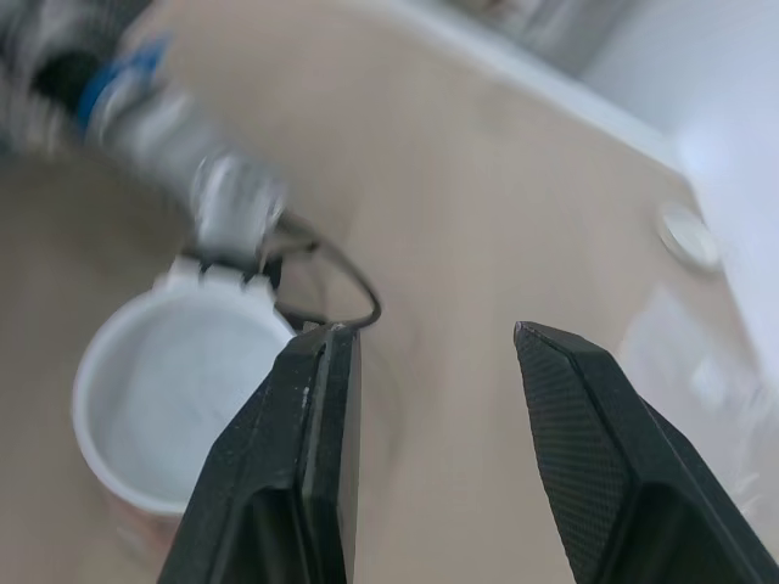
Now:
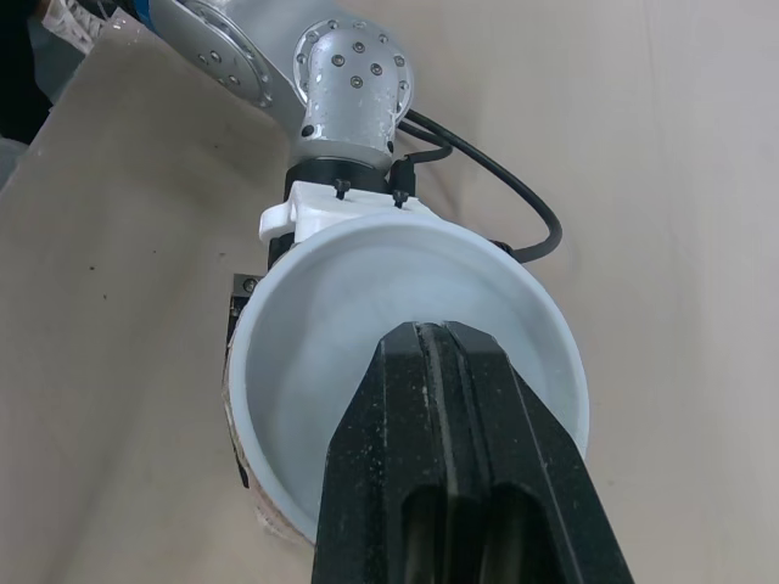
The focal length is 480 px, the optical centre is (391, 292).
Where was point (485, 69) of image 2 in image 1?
[352, 195]
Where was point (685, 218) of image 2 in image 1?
[500, 315]
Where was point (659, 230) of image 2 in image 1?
[479, 323]
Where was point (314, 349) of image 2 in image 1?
[162, 367]
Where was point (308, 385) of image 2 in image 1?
[155, 386]
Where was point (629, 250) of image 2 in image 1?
[454, 336]
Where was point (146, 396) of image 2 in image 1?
[32, 436]
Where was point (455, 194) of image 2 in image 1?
[317, 287]
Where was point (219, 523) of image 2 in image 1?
[83, 545]
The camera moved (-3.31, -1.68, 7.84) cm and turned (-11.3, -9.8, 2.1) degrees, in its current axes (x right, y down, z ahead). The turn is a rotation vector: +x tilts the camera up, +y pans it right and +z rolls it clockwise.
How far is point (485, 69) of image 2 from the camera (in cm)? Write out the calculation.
Same point in image 1: (352, 195)
Lens distortion: small
With the camera's turn undone = (352, 195) rotated by (11.3, 9.8, -2.1) degrees = (429, 91)
Disparity in x = 429 - 485 = -56 px
Pixels from centre = 429 - 391 = 38 px
Depth = (focal length * move right - pixels from centre * move ahead) / disparity = (480 * (-3.31) - 38 * 7.84) / (-56) = (-1588.8 - 297.92) / (-56) = -1886.72 / (-56) = 33.7 cm
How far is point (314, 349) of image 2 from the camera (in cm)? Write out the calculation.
Same point in image 1: (162, 367)
Lens distortion: small
With the camera's turn undone = (162, 367) rotated by (11.3, 9.8, -2.1) degrees = (259, 276)
Disparity in y = 276 - 349 = -73 px
Pixels from centre = 276 - 292 = -16 px
Depth = (focal length * move down - pixels from centre * move ahead) / disparity = (480 * (-1.68) - (-16) * 7.84) / (-73) = (-806.4 - (-125.44)) / (-73) = -680.96 / (-73) = 9.3 cm
